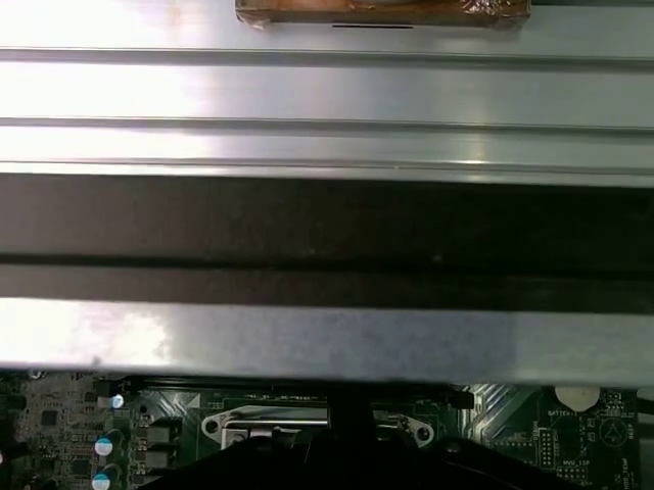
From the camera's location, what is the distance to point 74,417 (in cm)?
18.2

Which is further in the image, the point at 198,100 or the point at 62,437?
the point at 198,100

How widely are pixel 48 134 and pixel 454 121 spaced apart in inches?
8.72

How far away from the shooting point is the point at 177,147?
21.9 centimetres

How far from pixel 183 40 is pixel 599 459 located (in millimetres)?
292

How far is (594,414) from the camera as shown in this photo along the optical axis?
0.18 m

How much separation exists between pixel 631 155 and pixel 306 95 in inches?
7.03

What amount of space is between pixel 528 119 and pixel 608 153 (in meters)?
0.05

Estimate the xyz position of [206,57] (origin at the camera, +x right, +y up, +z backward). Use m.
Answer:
(-0.065, 0.105, -0.221)

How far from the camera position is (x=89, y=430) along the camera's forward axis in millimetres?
181

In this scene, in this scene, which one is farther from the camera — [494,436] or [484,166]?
[484,166]

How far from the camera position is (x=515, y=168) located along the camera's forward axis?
0.22m

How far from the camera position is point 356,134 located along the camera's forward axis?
8.60 inches

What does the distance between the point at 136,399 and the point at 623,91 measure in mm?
294

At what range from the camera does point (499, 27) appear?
0.721 ft

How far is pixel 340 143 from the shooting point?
8.59 inches

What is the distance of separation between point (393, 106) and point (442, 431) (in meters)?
0.16

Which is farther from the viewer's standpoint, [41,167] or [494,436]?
[41,167]

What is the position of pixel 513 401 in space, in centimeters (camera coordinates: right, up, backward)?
(8.4, -6.8, -18.0)

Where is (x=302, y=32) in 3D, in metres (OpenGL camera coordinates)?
(-0.012, 0.120, -0.222)

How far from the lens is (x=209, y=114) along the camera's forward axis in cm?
21.9
